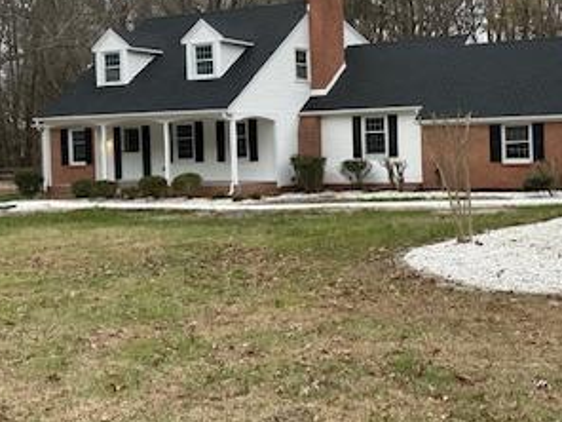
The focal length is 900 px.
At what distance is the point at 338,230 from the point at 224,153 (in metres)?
13.2

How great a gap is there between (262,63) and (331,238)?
1358cm

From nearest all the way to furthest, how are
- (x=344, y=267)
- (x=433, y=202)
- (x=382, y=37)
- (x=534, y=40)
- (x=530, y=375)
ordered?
(x=530, y=375) < (x=344, y=267) < (x=433, y=202) < (x=534, y=40) < (x=382, y=37)

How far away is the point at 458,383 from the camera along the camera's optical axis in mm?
5248

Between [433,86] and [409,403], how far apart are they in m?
21.3

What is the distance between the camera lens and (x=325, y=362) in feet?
19.3

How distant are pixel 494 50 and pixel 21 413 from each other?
2275cm

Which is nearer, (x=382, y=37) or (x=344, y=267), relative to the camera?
(x=344, y=267)

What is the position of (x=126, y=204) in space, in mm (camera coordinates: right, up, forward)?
(-3827, 191, 23370)

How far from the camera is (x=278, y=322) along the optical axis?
7.21m

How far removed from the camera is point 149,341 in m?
6.78

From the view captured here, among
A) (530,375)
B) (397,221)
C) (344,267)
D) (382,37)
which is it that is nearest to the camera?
(530,375)

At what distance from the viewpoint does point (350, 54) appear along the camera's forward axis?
93.4ft

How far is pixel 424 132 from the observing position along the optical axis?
970 inches

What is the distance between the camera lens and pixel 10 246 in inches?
539

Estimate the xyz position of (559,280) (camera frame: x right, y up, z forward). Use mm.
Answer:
(2639, -665, 8408)

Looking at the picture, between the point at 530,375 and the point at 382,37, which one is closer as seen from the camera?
the point at 530,375

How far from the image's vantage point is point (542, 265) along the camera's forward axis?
29.9ft

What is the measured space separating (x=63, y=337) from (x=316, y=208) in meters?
12.6

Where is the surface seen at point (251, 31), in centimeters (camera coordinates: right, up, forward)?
(-87, 538, 2714)

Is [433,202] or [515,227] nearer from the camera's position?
[515,227]

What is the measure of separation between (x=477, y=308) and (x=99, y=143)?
22.0 m

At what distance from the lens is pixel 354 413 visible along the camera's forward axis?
15.8 feet
